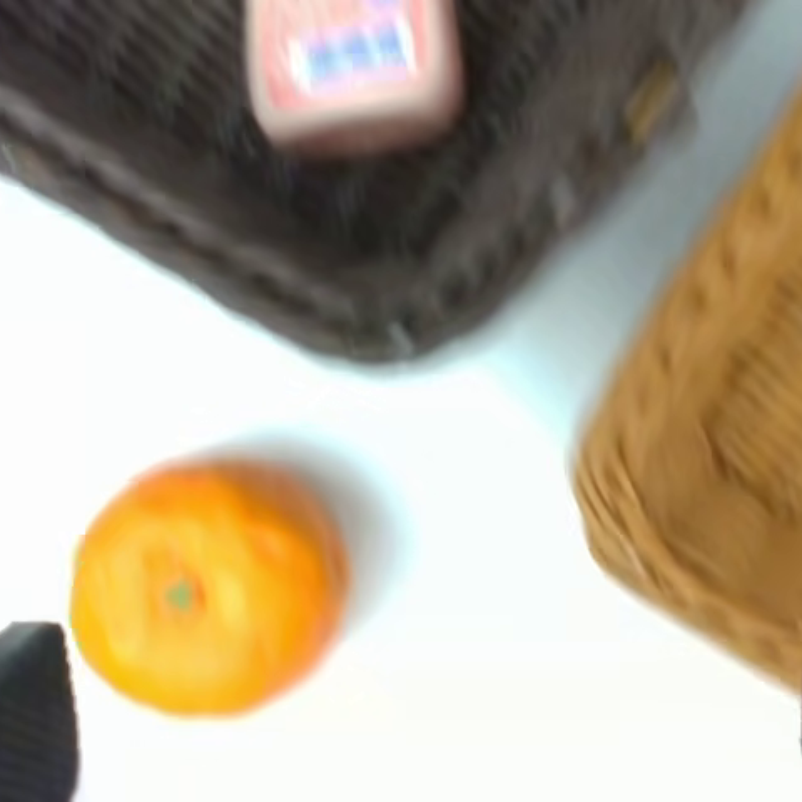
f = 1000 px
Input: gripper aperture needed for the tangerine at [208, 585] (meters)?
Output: 0.070 m
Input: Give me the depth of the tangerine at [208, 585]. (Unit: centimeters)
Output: 24.8 cm
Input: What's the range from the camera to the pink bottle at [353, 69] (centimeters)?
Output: 23.9 cm
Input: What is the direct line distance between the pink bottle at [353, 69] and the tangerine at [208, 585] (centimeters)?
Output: 12.9 cm
